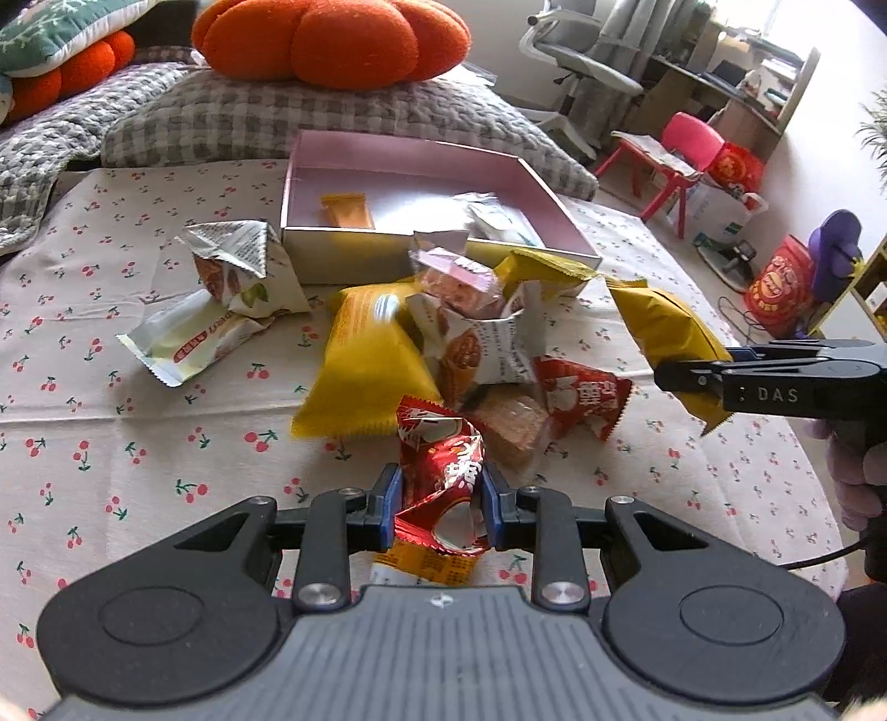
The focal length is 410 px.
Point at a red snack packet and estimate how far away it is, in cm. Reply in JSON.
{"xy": [586, 394], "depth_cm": 23.5}
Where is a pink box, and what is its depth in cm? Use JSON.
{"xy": [408, 178], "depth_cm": 40.5}
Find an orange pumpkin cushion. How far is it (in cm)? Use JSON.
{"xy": [327, 43], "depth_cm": 30.4}
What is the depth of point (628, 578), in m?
0.069
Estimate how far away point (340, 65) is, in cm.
32.8
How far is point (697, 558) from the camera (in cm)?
6.2
